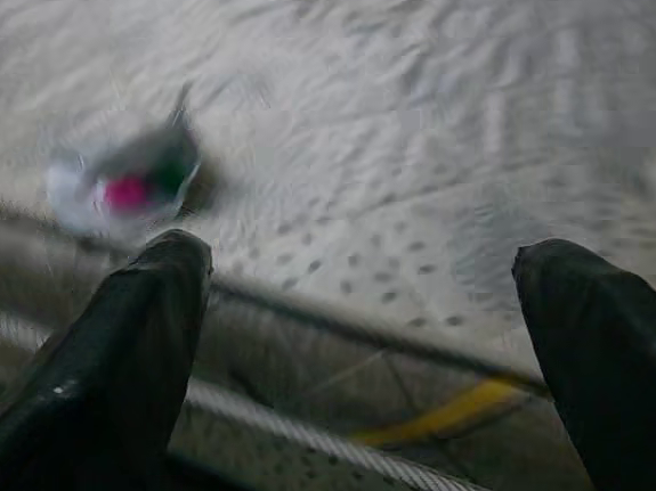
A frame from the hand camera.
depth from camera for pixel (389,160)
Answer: About 0.325 m.
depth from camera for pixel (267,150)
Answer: About 0.330 m.
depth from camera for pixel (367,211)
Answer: About 0.284 m.
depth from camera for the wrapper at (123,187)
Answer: About 0.265 m.
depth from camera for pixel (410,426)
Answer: About 0.223 m.
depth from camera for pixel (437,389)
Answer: About 0.215 m.
